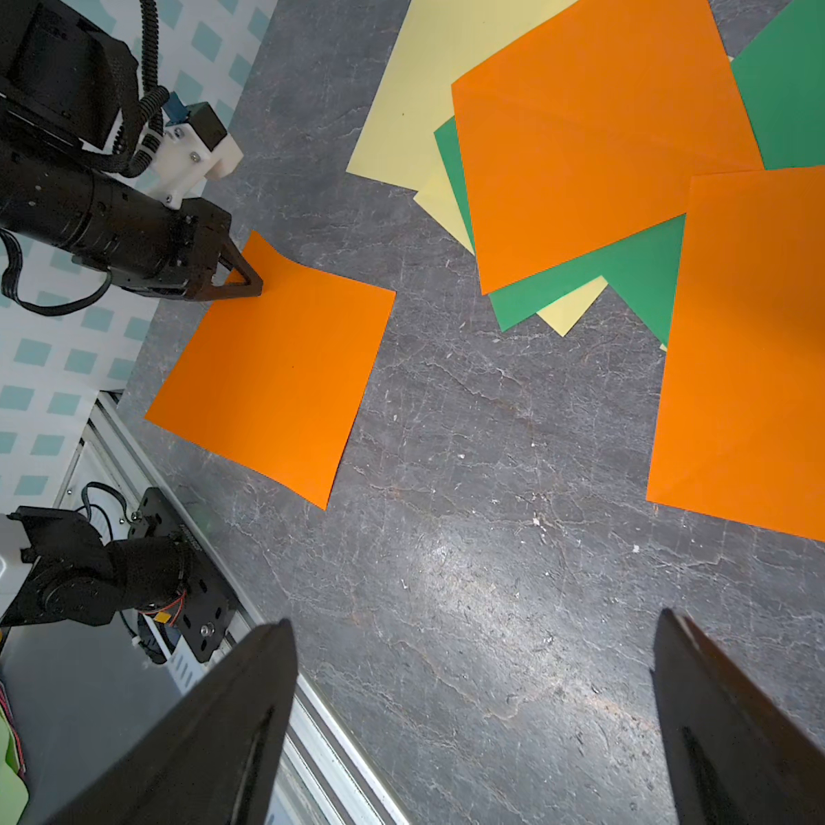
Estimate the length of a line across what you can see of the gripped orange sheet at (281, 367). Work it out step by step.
True size: about 20.5 cm
Edges: (235, 461), (329, 273)
Size in pixels = sqrt((329 - 235)^2 + (461 - 273)^2) = 210 px
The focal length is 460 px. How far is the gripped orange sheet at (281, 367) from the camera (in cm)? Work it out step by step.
Depth = focal length * true size / size in pixels = 460 * 20.5 / 210 = 44.9 cm
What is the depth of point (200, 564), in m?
0.470
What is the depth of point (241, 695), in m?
0.075
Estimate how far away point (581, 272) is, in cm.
32.2
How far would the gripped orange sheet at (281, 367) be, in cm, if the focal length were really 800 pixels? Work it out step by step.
Depth = focal length * true size / size in pixels = 800 * 20.5 / 210 = 78.1 cm
